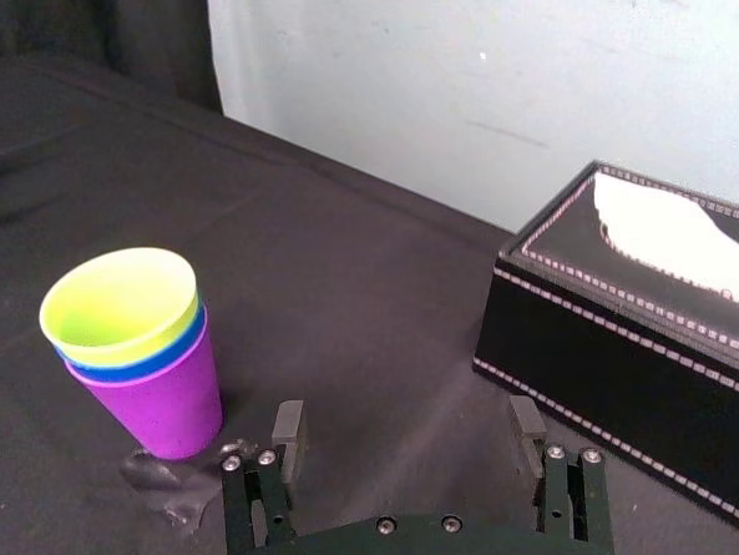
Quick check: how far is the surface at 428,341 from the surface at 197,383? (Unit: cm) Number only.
15.4

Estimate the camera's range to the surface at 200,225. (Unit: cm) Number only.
42.7

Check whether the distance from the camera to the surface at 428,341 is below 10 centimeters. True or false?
false

